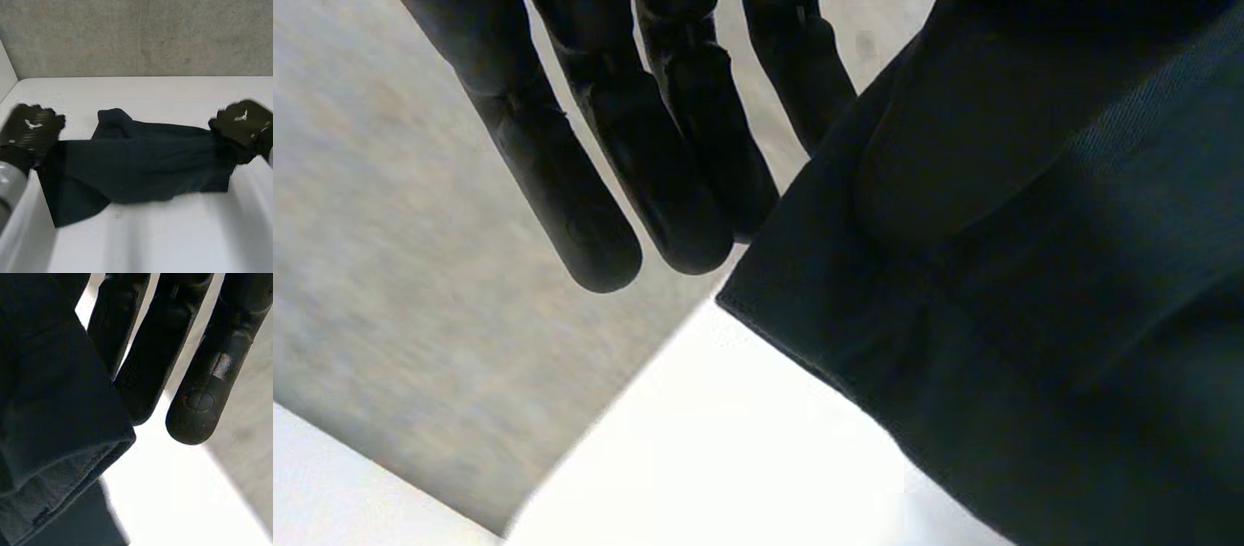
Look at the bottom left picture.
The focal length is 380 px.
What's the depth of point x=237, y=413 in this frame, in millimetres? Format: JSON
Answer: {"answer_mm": 718}
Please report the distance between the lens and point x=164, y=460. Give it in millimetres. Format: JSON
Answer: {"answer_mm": 593}
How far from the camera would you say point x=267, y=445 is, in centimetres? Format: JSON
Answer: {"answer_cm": 68.9}
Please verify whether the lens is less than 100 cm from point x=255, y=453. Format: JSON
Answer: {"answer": true}
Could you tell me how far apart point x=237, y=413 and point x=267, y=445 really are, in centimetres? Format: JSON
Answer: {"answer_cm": 7.7}
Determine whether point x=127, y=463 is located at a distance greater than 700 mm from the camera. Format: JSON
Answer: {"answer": false}
